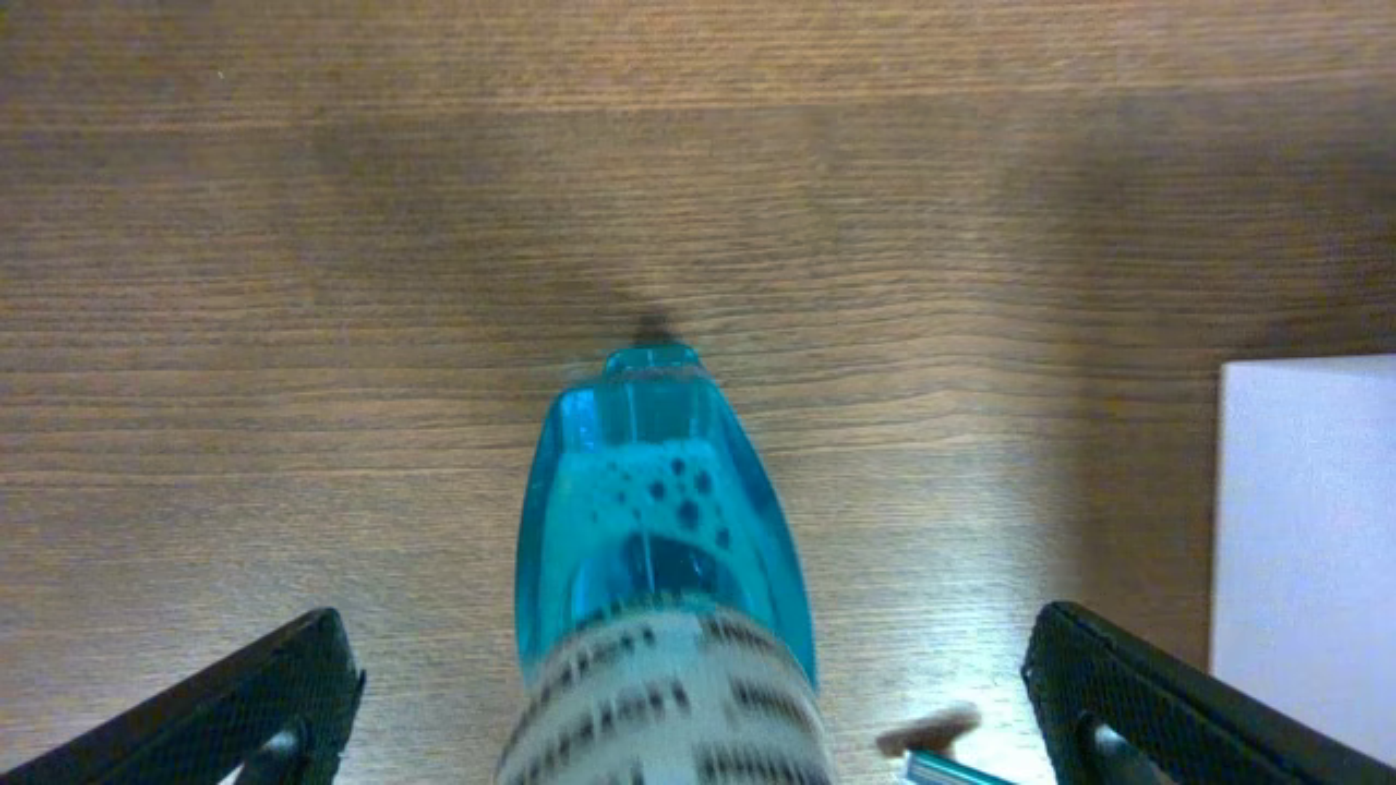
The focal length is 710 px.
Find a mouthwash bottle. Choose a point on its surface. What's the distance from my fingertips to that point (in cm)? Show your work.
Where the fingertips would meet: at (692, 644), depth ≈ 9.5 cm
Mouthwash bottle: at (662, 607), depth ≈ 7.3 cm
Ahead = object depth − fingertip depth = 7.3 − 9.5 = -2.2 cm
Right of the fingertips ≈ -0.3 cm
Down from the fingertips ≈ -1.2 cm
Total distance = √(ahead² + right² + down²) = √((-2.2)² + (-0.3)² + (-1.2)²) = 2.5 cm
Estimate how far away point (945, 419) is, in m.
0.226
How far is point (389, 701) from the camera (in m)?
0.226
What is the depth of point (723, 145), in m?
0.215
